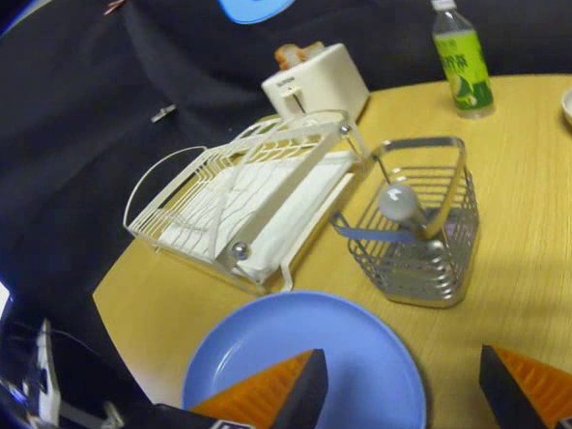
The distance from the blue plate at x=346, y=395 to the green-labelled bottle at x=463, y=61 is 43.8 cm.
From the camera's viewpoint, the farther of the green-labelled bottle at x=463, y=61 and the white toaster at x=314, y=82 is the white toaster.
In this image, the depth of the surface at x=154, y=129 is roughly 115.5 cm.
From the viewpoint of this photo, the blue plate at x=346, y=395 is 18.5 cm away.
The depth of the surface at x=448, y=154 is 34.8 cm.
